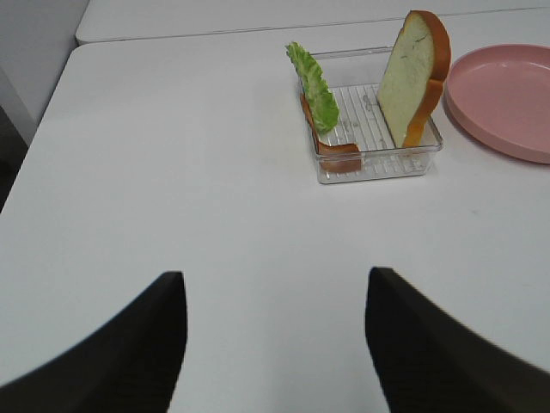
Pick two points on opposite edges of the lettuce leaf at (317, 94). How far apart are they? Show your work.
Actual size ≈ 10.9 cm
Edges: (298, 43), (331, 129)
Apparent size = √((331 - 298)² + (129 - 43)²) = 92 px
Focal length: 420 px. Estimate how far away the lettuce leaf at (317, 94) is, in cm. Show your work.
Depth = focal length · actual size / apparent size = 420 · 10.9 / 92 = 49.8 cm
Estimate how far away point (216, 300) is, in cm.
38.5
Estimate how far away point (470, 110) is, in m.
0.534
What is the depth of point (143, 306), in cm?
9.5
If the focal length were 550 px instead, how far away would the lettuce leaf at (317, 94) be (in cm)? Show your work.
Depth = focal length · actual size / apparent size = 550 · 10.9 / 92 = 65.2 cm
